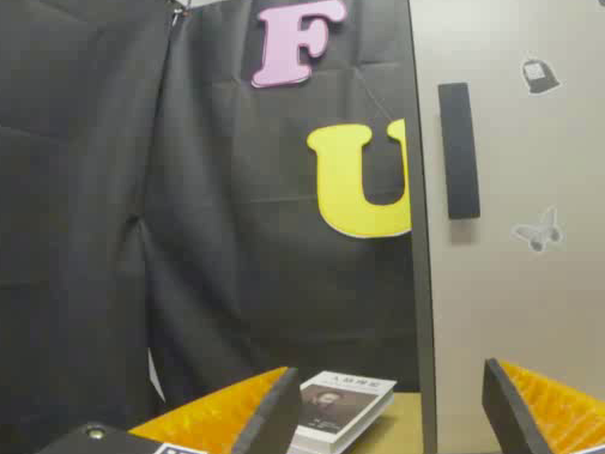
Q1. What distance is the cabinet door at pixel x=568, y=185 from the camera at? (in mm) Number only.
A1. 314

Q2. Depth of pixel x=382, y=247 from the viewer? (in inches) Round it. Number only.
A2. 36

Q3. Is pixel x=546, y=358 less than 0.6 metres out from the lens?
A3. Yes

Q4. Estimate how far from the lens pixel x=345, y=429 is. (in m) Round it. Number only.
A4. 0.54

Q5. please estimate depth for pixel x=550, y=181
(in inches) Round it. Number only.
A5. 13

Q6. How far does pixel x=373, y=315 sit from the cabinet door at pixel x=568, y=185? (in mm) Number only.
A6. 675

